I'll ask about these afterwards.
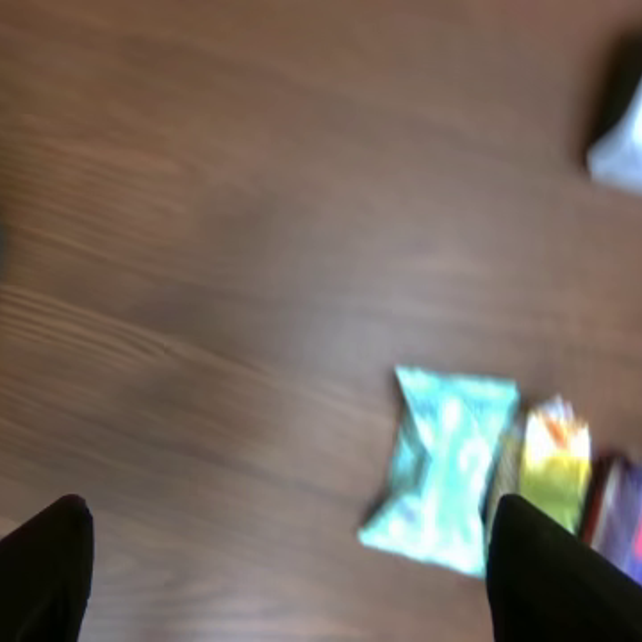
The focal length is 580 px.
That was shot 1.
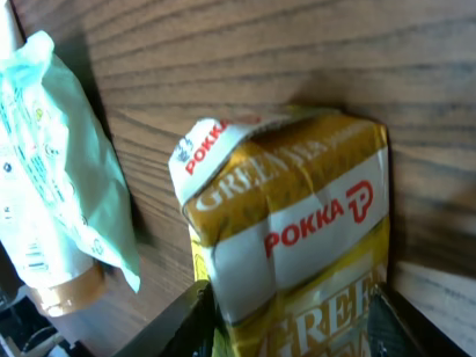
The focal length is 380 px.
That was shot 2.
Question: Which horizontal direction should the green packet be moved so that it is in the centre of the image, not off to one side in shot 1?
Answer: Left.

